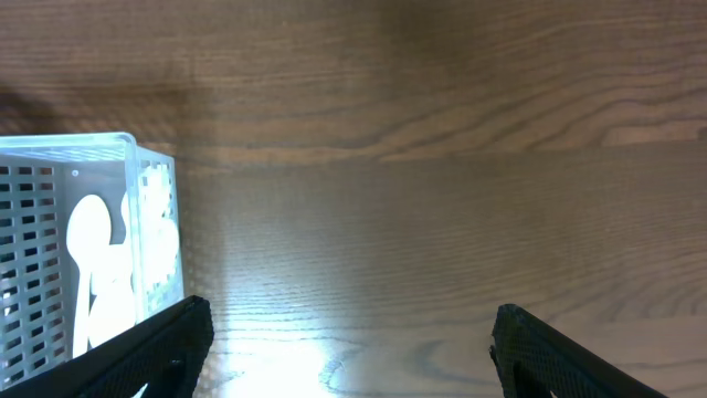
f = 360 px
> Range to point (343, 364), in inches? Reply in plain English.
Seen from the camera, point (343, 364) lies at a depth of 13.8 in.
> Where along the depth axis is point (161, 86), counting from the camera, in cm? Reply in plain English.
The depth of point (161, 86) is 32.9 cm.
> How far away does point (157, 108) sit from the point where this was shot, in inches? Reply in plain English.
Point (157, 108) has a depth from the camera of 13.0 in.
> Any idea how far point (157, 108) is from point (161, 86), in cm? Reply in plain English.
The real-world distance between point (157, 108) and point (161, 86) is approximately 2.1 cm.
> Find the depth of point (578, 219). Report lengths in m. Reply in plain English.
From the viewpoint of this photo, point (578, 219) is 0.355 m away.
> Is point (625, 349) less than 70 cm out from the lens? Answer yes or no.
yes
